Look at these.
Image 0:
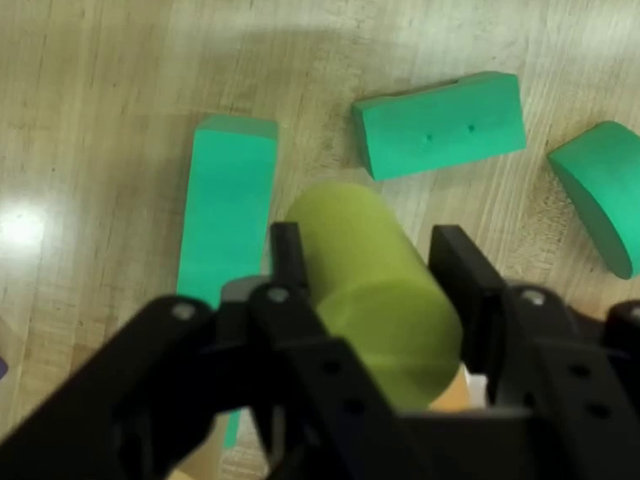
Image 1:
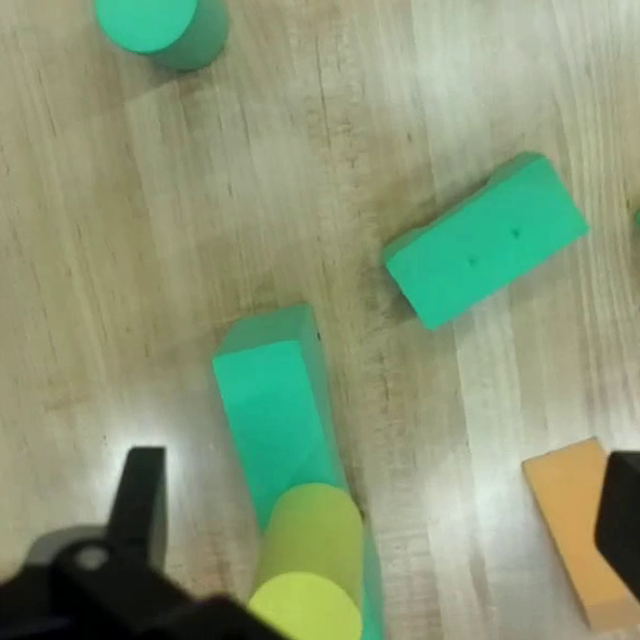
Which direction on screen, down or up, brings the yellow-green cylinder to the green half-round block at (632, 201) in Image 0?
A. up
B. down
A

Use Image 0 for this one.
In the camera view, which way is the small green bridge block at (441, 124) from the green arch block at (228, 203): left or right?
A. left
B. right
B

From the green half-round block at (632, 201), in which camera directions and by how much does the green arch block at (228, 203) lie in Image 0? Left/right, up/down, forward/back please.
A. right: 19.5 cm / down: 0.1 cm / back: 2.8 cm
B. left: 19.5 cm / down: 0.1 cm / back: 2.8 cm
B

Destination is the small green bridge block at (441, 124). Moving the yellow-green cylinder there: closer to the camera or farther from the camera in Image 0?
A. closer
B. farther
B

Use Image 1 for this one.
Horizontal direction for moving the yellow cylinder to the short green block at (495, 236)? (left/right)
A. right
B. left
A

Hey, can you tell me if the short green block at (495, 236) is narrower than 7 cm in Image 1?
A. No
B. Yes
B

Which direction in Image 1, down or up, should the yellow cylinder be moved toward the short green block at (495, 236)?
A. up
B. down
A

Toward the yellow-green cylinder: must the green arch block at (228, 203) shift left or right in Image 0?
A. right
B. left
A

